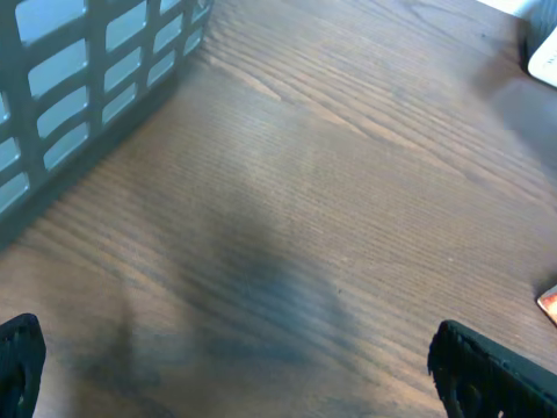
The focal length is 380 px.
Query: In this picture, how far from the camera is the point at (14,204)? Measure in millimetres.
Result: Estimated at 150 mm.
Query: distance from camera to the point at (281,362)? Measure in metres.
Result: That's 0.189 m.
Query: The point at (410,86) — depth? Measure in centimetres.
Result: The depth is 35.8 cm.
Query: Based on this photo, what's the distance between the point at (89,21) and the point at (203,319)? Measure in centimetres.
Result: It comes to 14.0 cm.
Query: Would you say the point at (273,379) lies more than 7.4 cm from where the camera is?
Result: yes
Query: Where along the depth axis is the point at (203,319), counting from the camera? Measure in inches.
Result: Around 7.4 in.
